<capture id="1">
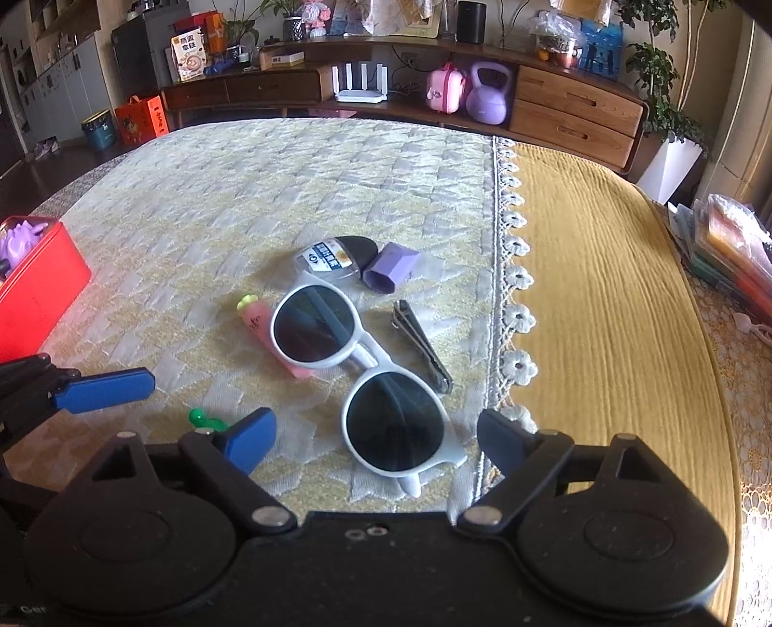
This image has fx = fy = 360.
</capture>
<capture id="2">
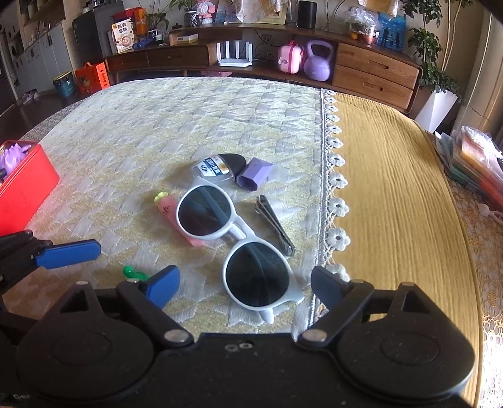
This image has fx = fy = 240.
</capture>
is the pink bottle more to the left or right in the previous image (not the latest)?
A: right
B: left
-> B
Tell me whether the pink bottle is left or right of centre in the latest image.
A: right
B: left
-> B
